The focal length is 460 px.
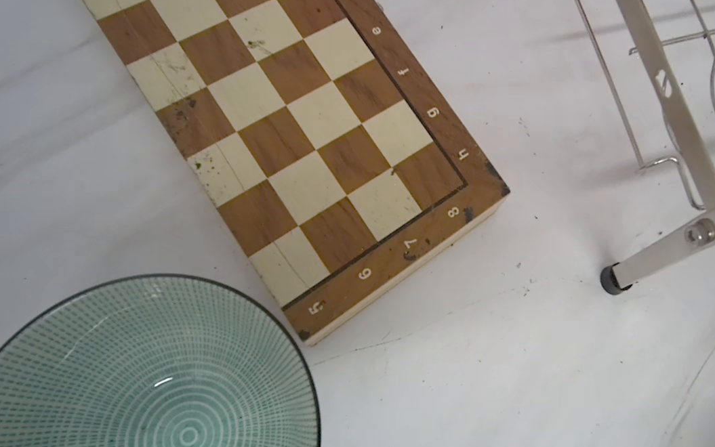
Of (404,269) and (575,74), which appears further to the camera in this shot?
(575,74)

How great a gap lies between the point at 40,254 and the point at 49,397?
8.1cm

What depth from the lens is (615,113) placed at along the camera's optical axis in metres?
0.270

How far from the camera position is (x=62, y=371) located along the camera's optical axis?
7.54 inches

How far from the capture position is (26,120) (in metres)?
0.270

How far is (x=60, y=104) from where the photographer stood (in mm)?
272

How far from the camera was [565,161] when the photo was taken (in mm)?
261

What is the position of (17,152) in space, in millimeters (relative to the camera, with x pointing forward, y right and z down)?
(264, -157, -30)

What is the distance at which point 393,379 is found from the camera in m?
0.226

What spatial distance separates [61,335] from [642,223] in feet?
0.929

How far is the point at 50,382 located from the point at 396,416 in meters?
0.135

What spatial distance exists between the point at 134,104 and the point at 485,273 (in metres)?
0.200

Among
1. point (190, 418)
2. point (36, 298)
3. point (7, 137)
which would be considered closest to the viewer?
point (190, 418)

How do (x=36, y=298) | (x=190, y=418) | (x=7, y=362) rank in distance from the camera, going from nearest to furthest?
1. (x=7, y=362)
2. (x=190, y=418)
3. (x=36, y=298)

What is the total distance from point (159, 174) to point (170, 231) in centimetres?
2.9

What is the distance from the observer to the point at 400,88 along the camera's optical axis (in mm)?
240

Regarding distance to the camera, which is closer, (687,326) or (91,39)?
(687,326)

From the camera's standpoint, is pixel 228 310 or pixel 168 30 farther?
pixel 168 30

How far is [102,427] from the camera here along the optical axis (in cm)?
20.5

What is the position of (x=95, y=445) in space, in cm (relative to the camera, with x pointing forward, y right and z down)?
(20.3, -10.0, 8.3)

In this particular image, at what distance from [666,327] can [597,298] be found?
45mm

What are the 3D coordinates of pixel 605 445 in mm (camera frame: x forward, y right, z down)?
(211, 130, 110)

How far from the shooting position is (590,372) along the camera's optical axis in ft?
0.732
